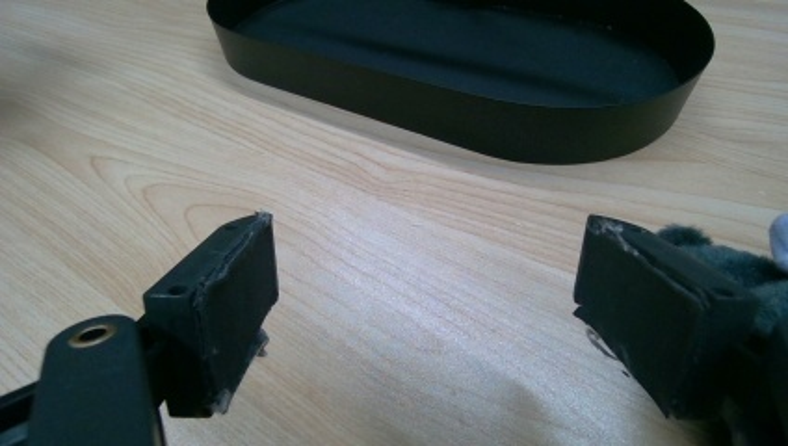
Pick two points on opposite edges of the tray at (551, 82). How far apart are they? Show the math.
Real span ~ 21.8 cm
Opposite edges: (262, 81), (696, 81)
Span in pixels = 696 - 262 = 434 px
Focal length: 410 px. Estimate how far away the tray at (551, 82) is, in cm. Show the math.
Depth = focal length * real span / span in pixels = 410 * 21.8 / 434 = 20.6 cm
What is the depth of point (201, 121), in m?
0.222
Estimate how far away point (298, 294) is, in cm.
14.6
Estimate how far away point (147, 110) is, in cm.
23.4
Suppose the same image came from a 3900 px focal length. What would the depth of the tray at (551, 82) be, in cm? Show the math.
Depth = focal length * real span / span in pixels = 3900 * 21.8 / 434 = 195.9 cm
